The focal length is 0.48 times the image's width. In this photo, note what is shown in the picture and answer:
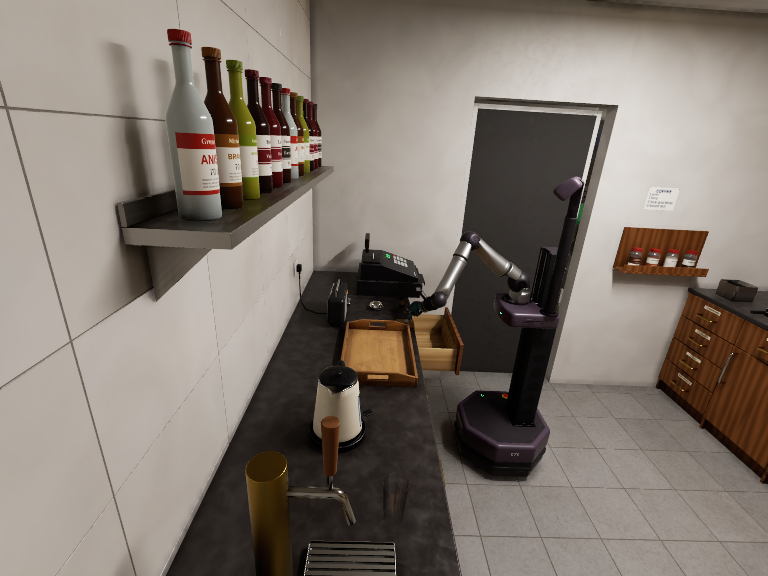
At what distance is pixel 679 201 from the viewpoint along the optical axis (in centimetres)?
259.4

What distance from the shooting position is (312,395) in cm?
141.6

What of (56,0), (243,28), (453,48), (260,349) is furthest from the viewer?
(453,48)

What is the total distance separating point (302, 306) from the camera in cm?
214.0

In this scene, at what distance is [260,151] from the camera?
1.01m

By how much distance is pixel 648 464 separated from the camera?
2.36 meters

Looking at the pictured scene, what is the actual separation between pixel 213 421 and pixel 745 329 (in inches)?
119.41

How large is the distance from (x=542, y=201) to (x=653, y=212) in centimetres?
73.7

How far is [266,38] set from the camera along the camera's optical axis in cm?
138.1

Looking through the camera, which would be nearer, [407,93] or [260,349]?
[260,349]

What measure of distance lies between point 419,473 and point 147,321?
82.4cm

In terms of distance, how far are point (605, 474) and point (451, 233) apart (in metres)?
1.75

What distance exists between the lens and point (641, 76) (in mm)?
2315

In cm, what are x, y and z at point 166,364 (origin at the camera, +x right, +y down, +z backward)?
(-45.2, 15.9, -79.4)

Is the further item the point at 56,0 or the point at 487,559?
the point at 487,559

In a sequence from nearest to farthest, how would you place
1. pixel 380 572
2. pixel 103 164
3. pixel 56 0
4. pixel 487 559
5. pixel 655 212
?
pixel 56 0, pixel 103 164, pixel 380 572, pixel 487 559, pixel 655 212

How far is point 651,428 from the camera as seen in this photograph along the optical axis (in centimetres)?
266.6

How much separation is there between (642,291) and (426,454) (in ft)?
8.14

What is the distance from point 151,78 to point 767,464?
3.37 metres

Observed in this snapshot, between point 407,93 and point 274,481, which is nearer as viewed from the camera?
point 274,481

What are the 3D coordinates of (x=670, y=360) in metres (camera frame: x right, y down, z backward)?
(2.220, 0.562, -2.964)

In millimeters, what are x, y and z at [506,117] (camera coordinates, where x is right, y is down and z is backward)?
(800, -1114, -2498)

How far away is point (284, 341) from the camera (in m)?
1.77
